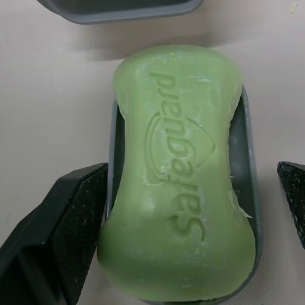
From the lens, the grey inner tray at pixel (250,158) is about 93 millimetres away.
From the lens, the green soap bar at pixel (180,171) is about 73 millimetres away.
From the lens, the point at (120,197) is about 78 millimetres away.
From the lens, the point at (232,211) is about 71 millimetres away.
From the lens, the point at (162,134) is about 78 millimetres away.
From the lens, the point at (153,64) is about 87 millimetres away.
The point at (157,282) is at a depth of 67 millimetres.
